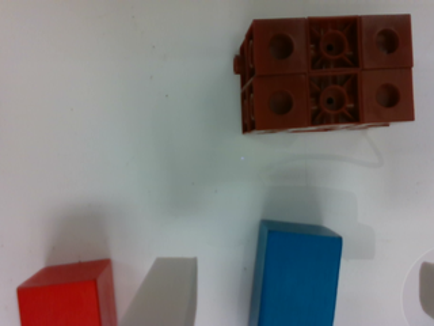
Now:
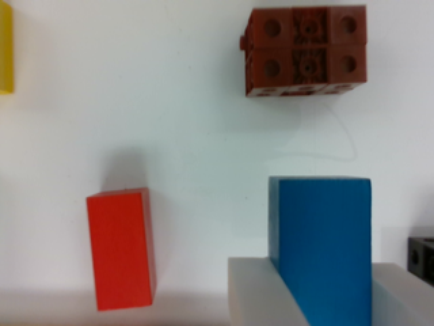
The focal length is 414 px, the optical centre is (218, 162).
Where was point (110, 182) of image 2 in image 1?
[58, 253]
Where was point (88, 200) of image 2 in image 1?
[20, 292]
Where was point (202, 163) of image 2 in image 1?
[184, 224]
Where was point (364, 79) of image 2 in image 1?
[411, 117]
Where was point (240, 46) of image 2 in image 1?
[234, 69]
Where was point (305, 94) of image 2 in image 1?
[323, 130]
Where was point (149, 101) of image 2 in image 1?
[112, 141]
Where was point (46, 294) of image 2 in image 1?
out of view
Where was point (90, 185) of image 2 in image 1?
[29, 258]
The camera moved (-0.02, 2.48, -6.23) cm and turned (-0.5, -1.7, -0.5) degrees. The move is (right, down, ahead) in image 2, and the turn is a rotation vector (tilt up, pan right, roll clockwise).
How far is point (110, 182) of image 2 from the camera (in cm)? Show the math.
In image 1: (58, 253)
Lens distortion: small
With the camera's turn undone = (58, 253) rotated by (0.5, 1.7, 0.5) degrees = (71, 247)
Shift in y = 247 - 182 = 65 px
Pixels from centre = 247 - 162 = 85 px
Depth = (focal length × move down - pixels from centre × move ahead) / shift = (414 × 2.48 - 85 × (-6.23)) / 65 = (1026.72 - (-529.55)) / 65 = 1556.27 / 65 = 23.9 cm
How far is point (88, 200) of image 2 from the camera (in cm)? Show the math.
In image 1: (20, 292)
Lens distortion: small
With the camera's turn undone = (20, 292) rotated by (0.5, 1.7, 0.5) degrees = (34, 285)
Shift in y = 285 - 200 = 85 px
Pixels from centre = 285 - 162 = 123 px
Depth = (focal length × move down - pixels from centre × move ahead) / shift = (414 × 2.48 - 123 × (-6.23)) / 85 = (1026.72 - (-766.29)) / 85 = 1793.01 / 85 = 21.1 cm
